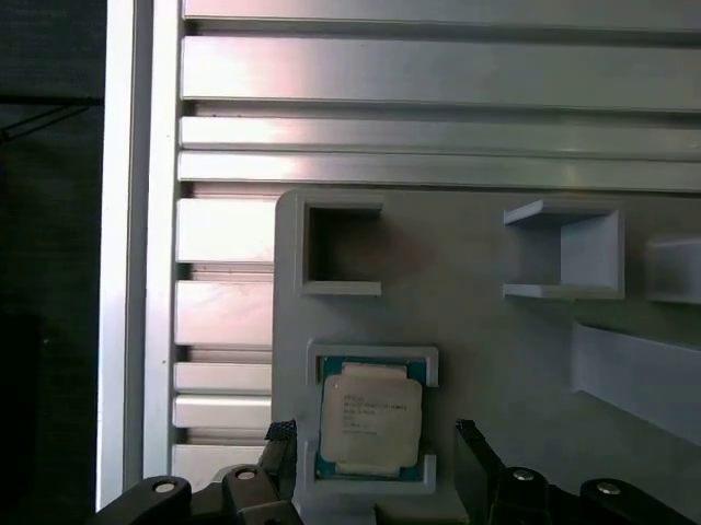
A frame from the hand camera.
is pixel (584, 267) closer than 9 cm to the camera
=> no
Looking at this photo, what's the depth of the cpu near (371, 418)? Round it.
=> 19 cm
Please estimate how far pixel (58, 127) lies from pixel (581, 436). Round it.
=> 125 cm
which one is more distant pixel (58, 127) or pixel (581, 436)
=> pixel (58, 127)
